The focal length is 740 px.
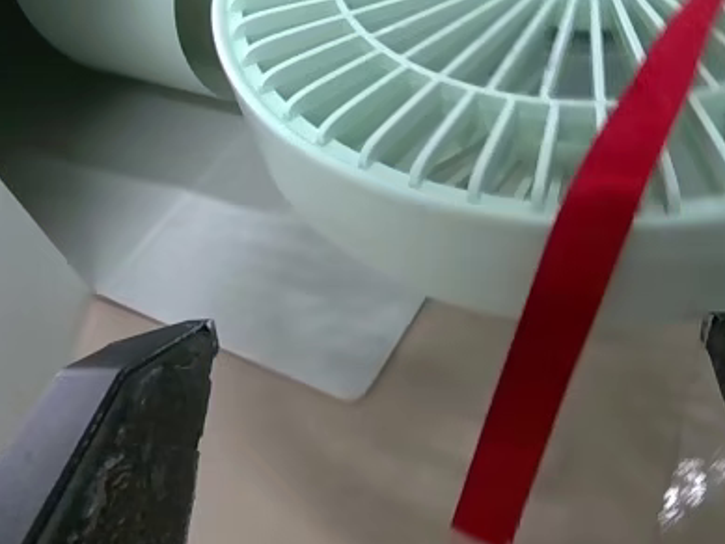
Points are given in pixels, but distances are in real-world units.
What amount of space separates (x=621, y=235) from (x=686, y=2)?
0.155ft

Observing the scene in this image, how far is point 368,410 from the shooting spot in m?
0.16

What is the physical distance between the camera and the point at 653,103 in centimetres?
9.7

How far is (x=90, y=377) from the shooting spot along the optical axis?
0.07 metres

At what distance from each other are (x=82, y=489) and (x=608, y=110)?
79 mm

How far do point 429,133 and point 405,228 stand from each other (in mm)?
17

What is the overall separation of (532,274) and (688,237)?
0.02 metres

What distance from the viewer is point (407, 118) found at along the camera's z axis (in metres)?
0.11

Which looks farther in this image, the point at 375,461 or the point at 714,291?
the point at 375,461

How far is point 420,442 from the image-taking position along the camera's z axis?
0.493 feet

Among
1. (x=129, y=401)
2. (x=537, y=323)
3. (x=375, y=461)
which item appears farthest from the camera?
(x=375, y=461)

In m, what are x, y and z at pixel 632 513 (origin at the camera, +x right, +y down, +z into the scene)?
(0.051, 0.045, 0.132)

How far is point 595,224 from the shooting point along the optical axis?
3.47 inches

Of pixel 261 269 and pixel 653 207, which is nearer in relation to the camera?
pixel 653 207

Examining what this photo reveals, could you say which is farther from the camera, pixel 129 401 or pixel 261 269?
pixel 261 269

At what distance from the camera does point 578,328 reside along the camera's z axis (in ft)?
0.30

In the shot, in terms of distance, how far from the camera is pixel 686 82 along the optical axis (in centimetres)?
9.9

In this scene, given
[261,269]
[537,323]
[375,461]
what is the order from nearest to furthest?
[537,323] → [375,461] → [261,269]

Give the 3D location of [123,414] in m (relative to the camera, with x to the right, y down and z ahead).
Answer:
(-0.022, 0.014, 0.071)

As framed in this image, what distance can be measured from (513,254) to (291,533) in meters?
0.08

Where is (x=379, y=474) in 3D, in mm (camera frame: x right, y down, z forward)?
(4, 41, 148)

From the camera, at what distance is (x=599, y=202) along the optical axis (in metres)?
0.09
